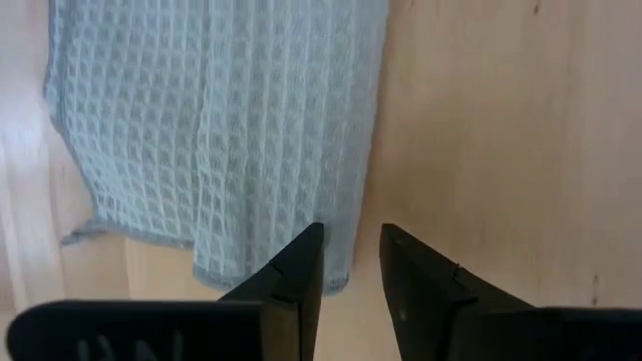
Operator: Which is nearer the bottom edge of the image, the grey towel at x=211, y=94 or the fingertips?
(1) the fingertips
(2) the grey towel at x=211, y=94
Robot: 1
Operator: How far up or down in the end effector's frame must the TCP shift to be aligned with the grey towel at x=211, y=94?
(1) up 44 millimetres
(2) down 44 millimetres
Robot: 1
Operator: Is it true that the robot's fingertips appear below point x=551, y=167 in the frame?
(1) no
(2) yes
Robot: 2
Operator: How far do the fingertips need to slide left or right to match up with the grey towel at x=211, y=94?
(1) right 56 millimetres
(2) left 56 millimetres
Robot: 2
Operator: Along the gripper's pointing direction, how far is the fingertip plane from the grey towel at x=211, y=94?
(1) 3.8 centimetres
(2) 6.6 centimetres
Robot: 1
